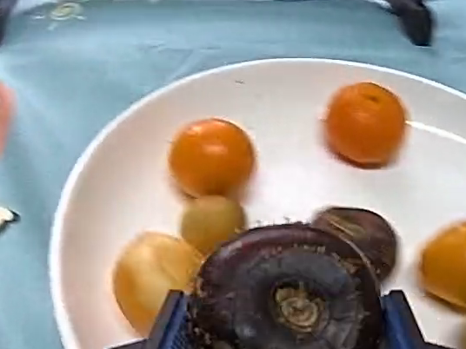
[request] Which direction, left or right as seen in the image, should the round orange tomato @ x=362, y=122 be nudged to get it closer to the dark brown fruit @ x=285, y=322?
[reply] left
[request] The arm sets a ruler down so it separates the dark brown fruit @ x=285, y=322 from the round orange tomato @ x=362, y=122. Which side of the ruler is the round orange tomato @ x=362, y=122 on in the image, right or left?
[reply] right
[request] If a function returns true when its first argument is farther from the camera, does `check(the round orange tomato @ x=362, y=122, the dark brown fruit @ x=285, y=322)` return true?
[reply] yes
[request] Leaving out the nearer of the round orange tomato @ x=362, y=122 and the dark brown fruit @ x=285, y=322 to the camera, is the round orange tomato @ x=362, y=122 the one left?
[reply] yes
